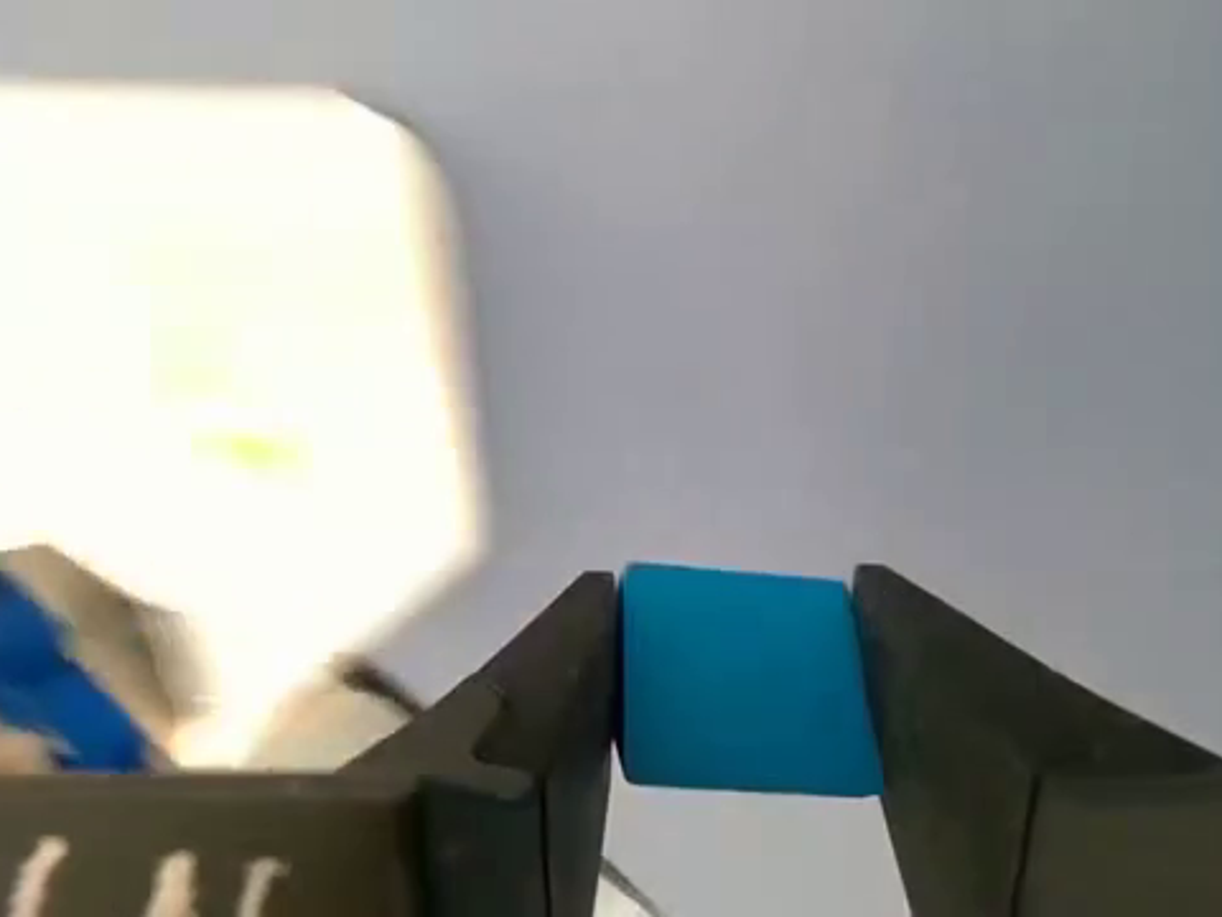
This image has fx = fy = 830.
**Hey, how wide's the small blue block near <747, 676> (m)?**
Probably around 0.026 metres.

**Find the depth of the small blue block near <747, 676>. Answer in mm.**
I'd estimate 90 millimetres.

